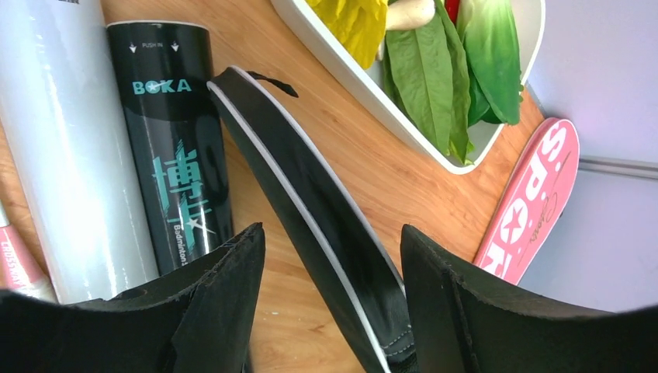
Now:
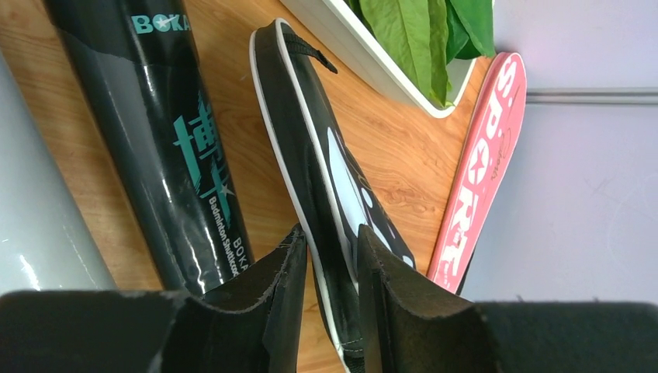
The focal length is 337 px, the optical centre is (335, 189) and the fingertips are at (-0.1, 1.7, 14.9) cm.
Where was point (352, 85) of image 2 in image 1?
[381, 135]
